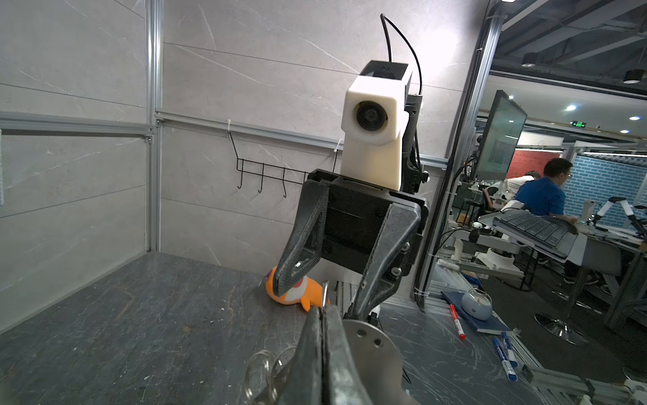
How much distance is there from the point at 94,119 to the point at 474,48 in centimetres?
108.5

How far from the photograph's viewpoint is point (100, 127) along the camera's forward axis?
61.6 cm

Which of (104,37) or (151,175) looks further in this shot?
(151,175)

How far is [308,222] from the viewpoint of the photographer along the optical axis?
5.99 inches

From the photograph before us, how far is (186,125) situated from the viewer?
2.630 ft

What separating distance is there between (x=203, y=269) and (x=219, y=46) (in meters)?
0.706

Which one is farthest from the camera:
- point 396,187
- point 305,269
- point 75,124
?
point 75,124

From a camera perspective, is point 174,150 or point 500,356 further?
point 174,150

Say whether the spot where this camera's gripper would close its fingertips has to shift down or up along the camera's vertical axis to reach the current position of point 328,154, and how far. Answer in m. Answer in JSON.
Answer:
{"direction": "up", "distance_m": 0.171}

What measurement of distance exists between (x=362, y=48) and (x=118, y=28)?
2.330 ft

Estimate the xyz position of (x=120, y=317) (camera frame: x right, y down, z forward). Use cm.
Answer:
(-50.4, 29.2, 56.3)

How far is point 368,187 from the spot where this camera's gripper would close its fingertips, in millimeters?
116

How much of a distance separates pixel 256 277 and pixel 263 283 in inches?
1.41

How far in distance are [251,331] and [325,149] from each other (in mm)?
545

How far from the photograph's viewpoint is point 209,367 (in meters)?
0.486

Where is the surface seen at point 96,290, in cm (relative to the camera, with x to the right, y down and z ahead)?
(-62.7, 25.6, 62.6)

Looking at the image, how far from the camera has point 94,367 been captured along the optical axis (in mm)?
448

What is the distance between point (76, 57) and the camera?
557 millimetres

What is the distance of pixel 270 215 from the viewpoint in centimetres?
84.2

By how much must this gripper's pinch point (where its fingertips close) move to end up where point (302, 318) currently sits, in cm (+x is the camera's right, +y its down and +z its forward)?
(-6.0, 29.3, 56.5)

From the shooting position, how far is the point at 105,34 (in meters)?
0.614

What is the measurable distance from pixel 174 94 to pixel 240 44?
0.284 metres

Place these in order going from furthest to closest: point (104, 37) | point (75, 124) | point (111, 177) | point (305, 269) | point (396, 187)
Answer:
point (111, 177)
point (104, 37)
point (75, 124)
point (396, 187)
point (305, 269)

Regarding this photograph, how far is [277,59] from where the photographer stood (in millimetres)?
735

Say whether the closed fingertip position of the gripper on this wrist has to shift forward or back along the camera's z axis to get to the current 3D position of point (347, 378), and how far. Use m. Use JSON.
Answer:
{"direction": "back", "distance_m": 0.031}

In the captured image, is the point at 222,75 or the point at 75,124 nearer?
the point at 75,124

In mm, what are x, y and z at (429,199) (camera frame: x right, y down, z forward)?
(358, 23, 762)
